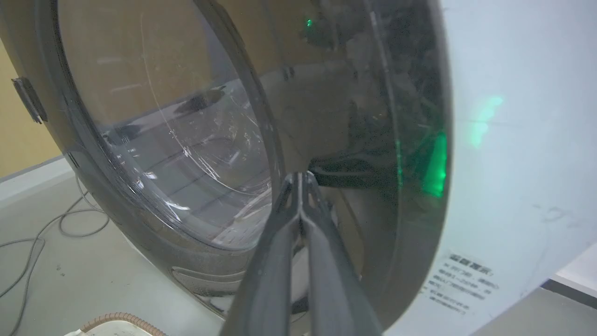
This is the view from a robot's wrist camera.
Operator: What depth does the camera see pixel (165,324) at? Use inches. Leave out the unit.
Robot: 19.0
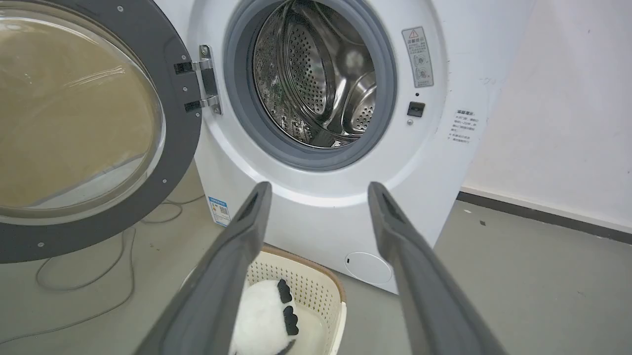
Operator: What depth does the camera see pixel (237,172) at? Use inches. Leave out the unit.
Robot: 23.4
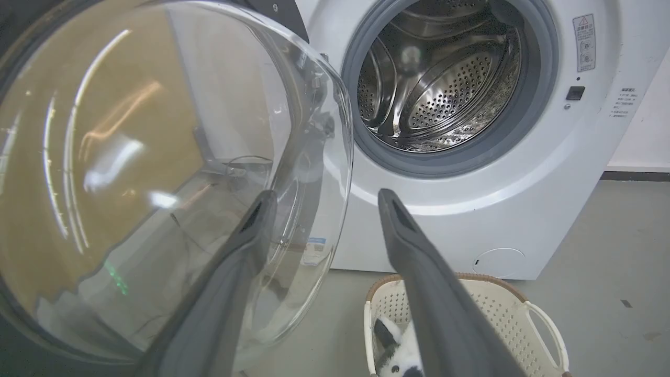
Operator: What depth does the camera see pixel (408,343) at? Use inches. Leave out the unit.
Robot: 17.7
